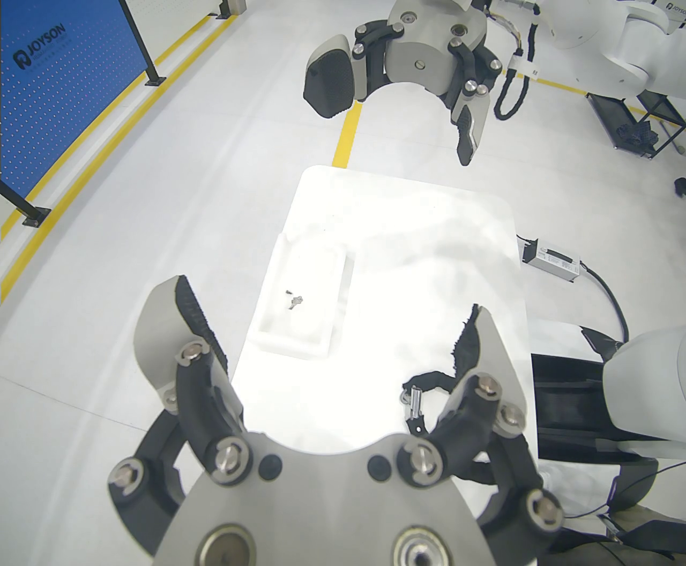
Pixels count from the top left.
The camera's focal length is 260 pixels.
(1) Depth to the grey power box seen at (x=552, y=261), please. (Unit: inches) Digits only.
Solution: 51.2
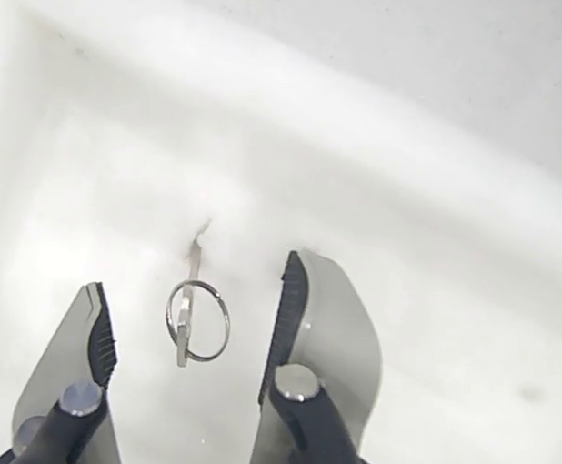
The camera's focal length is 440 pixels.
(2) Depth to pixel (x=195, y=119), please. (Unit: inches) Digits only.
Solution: 5.8
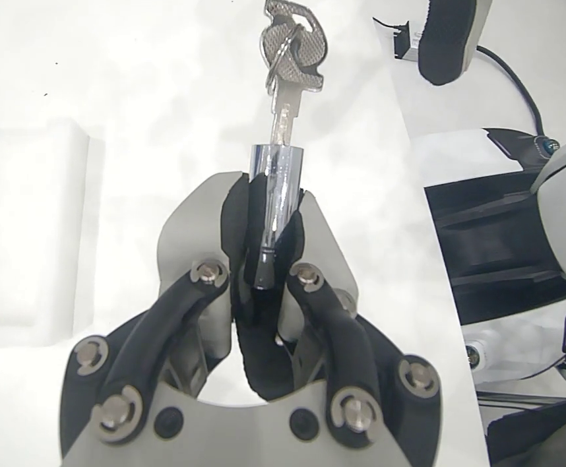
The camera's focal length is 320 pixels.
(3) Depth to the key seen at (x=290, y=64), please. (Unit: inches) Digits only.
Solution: 4.2
